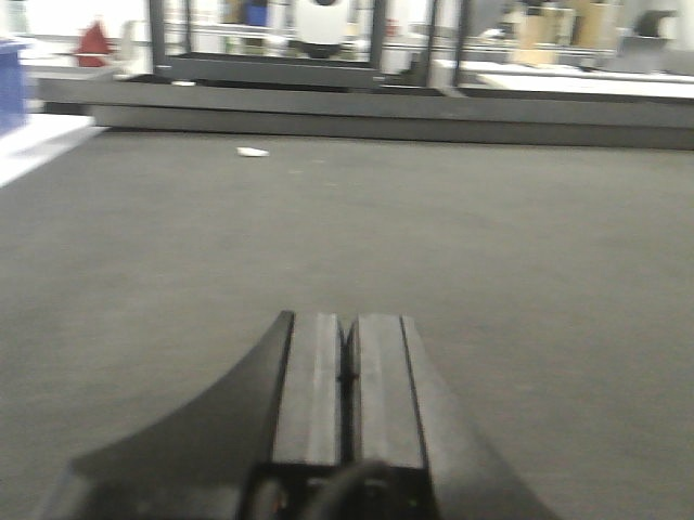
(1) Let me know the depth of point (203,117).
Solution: 948 mm.
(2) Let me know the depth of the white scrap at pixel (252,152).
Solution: 841 mm.
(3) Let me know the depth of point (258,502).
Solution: 66 mm.
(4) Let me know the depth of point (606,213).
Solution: 665 mm.
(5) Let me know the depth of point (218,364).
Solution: 348 mm.
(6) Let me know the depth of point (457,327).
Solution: 402 mm.
